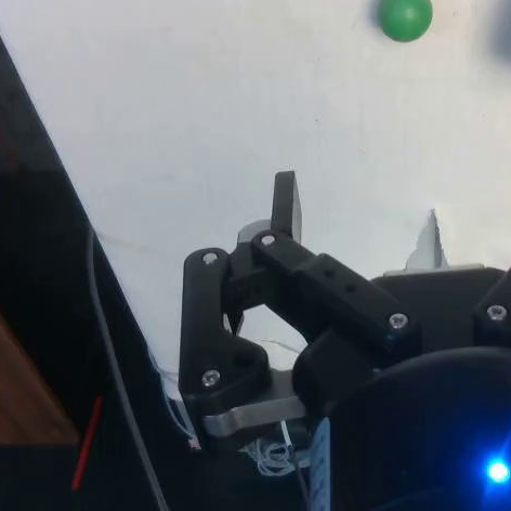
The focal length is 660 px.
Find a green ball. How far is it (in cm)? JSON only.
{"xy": [404, 13], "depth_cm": 50.9}
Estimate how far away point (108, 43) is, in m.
0.571
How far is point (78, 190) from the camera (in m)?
0.693
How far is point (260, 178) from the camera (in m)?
0.676
